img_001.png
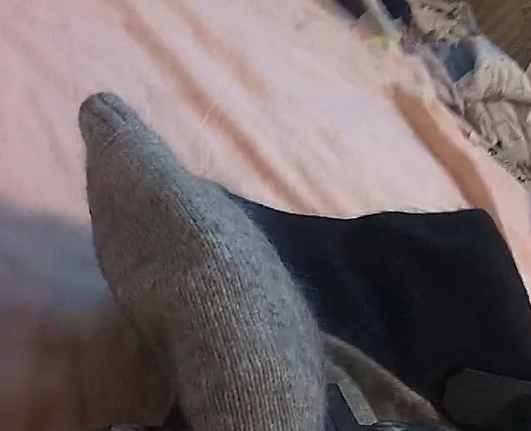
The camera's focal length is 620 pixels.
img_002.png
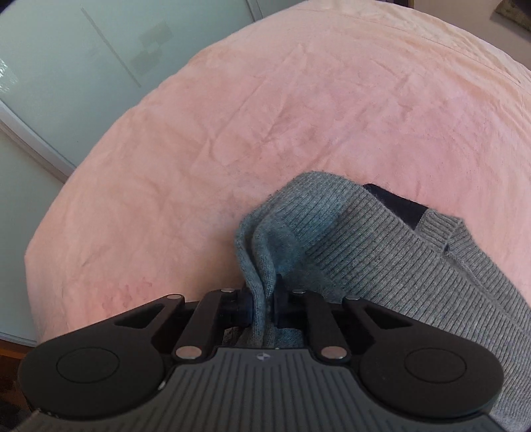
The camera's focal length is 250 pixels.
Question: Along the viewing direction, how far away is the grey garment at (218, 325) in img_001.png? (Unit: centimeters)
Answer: roughly 11.7 centimeters

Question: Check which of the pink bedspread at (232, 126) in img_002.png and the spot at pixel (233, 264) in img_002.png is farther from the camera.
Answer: the pink bedspread at (232, 126) in img_002.png

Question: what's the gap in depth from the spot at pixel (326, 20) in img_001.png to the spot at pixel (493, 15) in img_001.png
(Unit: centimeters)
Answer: roughly 120.5 centimeters

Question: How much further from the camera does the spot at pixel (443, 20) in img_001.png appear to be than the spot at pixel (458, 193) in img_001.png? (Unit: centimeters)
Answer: roughly 106.6 centimeters

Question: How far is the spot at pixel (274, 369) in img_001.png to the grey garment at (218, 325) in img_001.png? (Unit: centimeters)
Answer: roughly 1.4 centimeters

